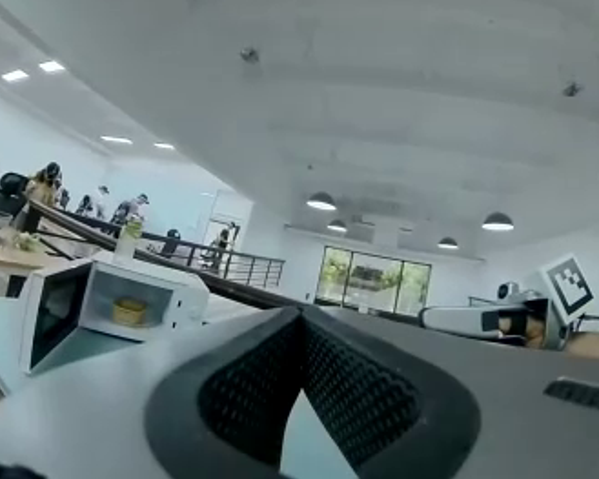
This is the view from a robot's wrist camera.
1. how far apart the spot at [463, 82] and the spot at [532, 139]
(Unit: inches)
67.2 in.
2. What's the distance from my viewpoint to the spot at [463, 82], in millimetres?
2699 mm.
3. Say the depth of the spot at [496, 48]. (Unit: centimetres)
205.7 cm.
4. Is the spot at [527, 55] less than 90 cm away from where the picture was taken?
No.
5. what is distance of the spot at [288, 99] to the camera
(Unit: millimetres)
3861 mm.
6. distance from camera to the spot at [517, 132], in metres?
3.222 m.
